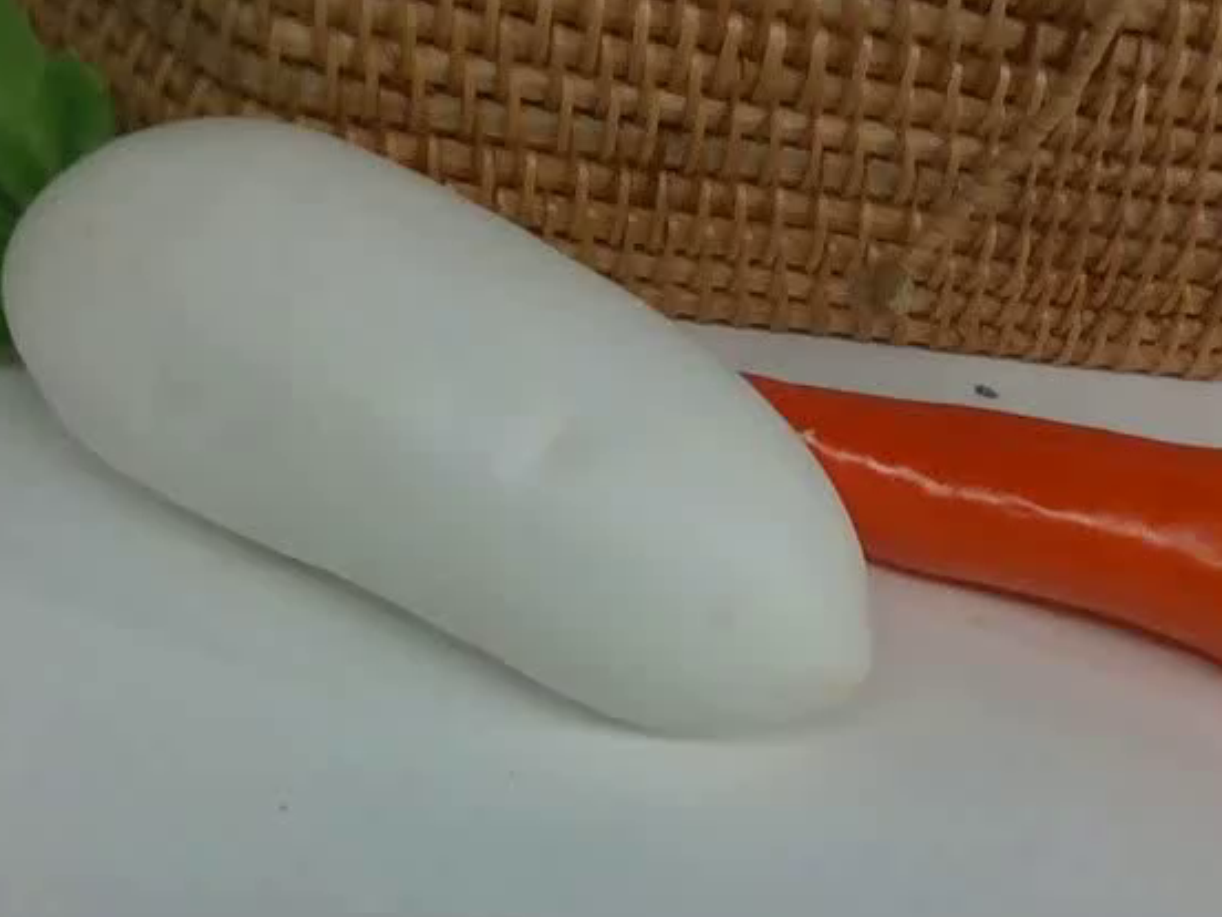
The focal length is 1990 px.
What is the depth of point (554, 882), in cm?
25.5
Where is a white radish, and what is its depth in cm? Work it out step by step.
Pixel: (342, 364)
Opposite edges: (31, 209), (867, 620)
Span in the image = √((867 - 31)² + (620 - 209)²) = 932 px
Actual span ≈ 12.7 cm
Depth = focal length × actual span / span in the image = 1990 × 12.7 / 932 = 27.1 cm
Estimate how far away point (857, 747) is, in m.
0.291
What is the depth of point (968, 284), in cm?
33.6
